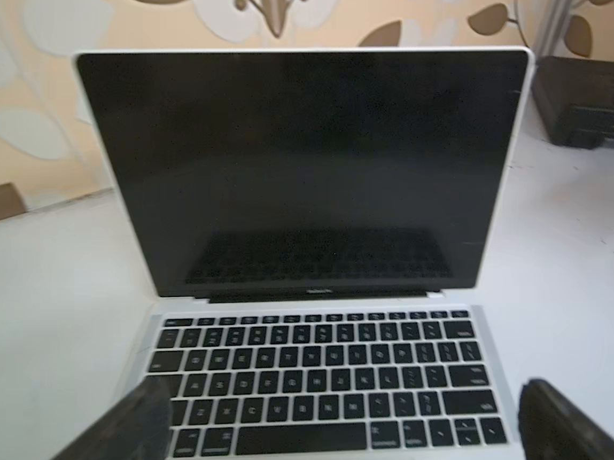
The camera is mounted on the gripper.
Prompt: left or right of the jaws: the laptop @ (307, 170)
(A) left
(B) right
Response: A

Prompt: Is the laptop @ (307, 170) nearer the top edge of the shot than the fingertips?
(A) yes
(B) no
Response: A

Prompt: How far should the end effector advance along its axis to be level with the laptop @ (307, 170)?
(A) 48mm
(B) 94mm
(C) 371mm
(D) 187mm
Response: D

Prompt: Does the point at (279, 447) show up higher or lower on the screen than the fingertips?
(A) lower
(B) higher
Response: A

